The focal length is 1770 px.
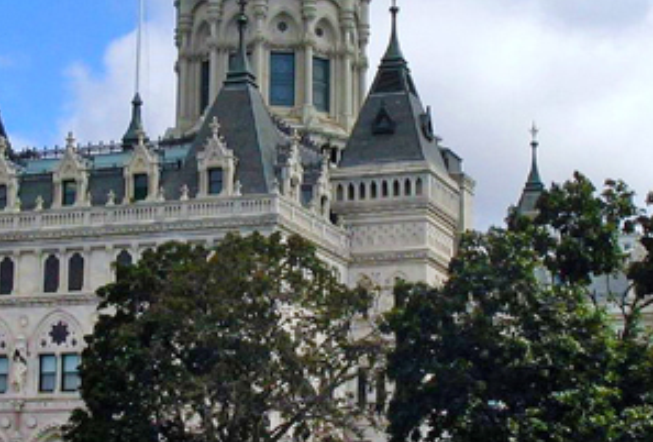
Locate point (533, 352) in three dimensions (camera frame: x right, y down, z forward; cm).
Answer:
(653, 416, 5651)

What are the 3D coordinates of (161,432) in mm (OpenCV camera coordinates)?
(-5875, 7505, 63303)

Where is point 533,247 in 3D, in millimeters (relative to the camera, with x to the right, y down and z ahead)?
(7076, 895, 61008)

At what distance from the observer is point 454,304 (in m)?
58.4

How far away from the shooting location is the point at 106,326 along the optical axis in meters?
65.6

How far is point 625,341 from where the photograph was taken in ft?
194

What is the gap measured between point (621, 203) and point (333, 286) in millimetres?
10623

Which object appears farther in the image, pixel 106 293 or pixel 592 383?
pixel 106 293

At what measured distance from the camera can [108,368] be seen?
63803 millimetres

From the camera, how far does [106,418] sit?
63.7m

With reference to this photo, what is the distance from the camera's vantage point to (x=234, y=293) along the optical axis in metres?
62.7

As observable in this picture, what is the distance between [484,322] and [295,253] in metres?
9.72

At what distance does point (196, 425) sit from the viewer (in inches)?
2885

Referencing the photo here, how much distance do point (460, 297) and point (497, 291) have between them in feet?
4.14

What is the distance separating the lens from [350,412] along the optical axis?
6396 centimetres

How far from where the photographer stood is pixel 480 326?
5713cm

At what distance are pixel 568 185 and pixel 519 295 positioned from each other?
628 cm

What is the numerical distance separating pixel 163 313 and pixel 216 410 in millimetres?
7819

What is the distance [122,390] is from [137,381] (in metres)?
0.82
